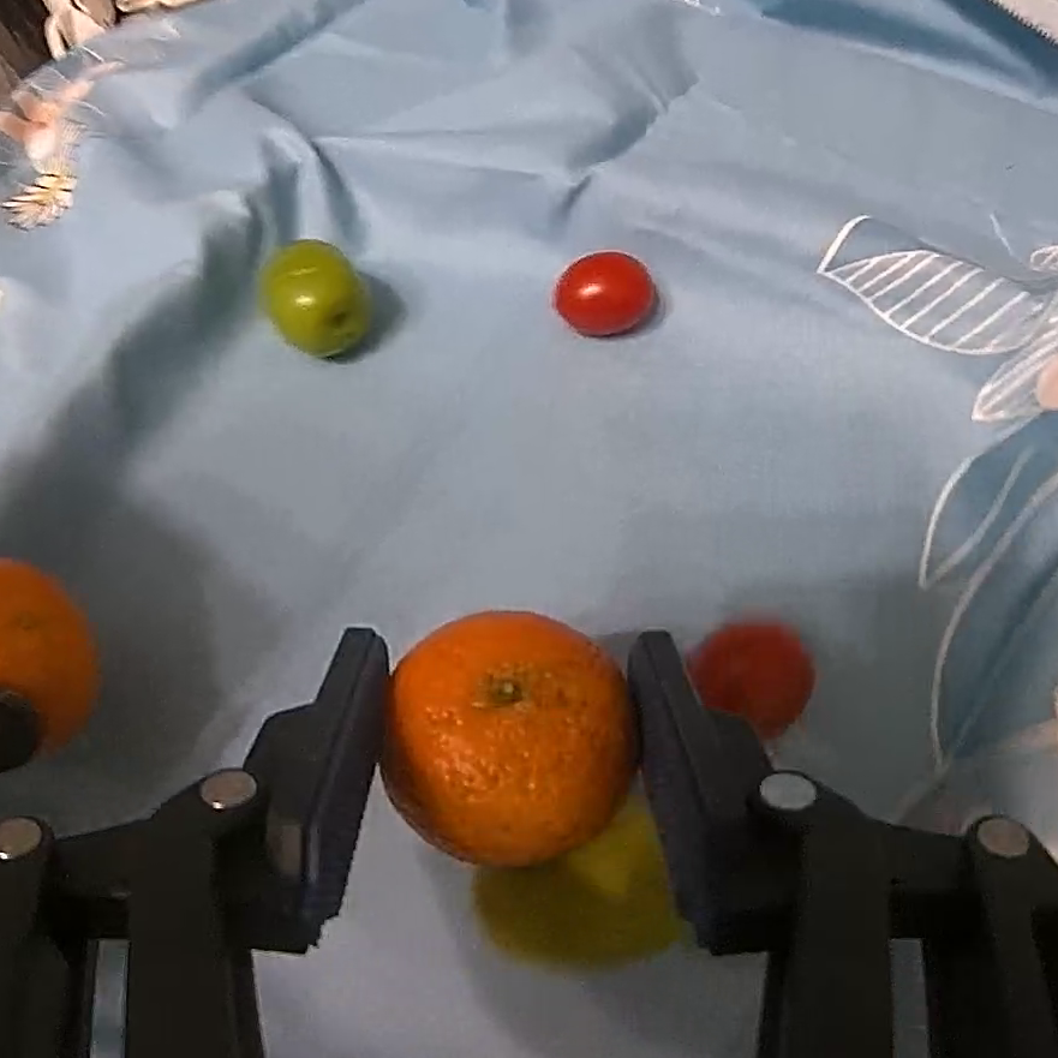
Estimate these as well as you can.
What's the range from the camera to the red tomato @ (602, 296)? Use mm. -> 214 millimetres from the camera.
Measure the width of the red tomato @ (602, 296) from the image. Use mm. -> Roughly 29 millimetres.
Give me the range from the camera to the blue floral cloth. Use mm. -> The blue floral cloth sits about 189 millimetres away.
